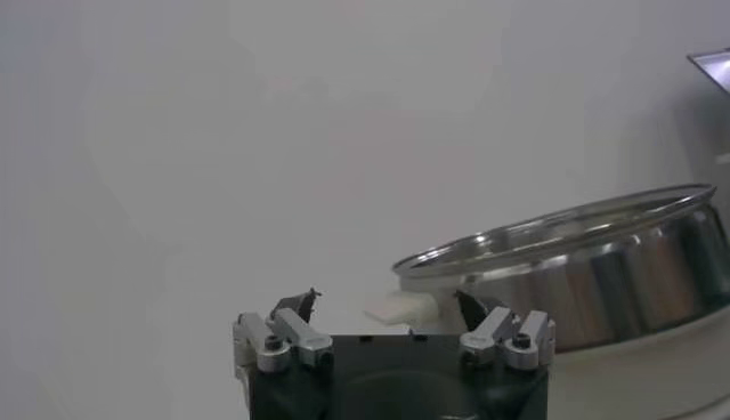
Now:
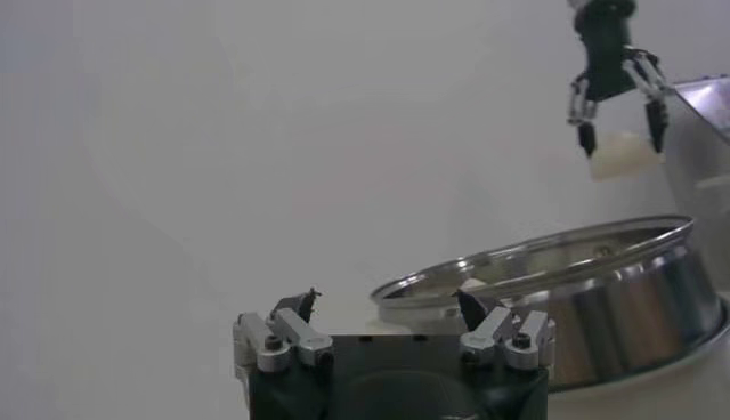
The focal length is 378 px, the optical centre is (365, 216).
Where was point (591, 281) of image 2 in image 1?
[609, 245]
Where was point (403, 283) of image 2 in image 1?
[422, 258]
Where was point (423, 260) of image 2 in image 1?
[440, 238]
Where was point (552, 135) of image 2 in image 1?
[569, 110]
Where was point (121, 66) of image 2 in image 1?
[141, 54]
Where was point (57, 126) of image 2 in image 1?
[84, 114]
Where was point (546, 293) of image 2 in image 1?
[565, 258]
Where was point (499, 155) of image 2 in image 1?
[514, 133]
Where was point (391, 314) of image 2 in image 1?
[413, 283]
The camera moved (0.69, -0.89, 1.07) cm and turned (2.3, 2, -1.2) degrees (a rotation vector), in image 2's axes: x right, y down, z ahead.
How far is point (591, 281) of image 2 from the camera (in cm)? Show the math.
In image 1: (609, 245)
Lens distortion: small
With the camera's turn undone = (609, 245) rotated by (-2.3, -2, 1.2) degrees = (591, 264)
Parallax in y = 264 - 281 = -17 px
Pixels from centre = 264 - 216 = 48 px
Depth = (focal length · move down - pixels from centre · move ahead) / parallax = (378 · (-0.89) - 48 · 1.07) / (-17) = (-336.42 - 51.36) / (-17) = -387.78 / (-17) = 22.8 cm
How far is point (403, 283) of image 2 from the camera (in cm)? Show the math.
In image 1: (422, 258)
Lens distortion: small
With the camera's turn undone = (422, 258) rotated by (-2.3, -2, 1.2) degrees = (408, 274)
Parallax in y = 274 - 283 = -9 px, too small to triangulate
Depth ≈ 43.7 cm
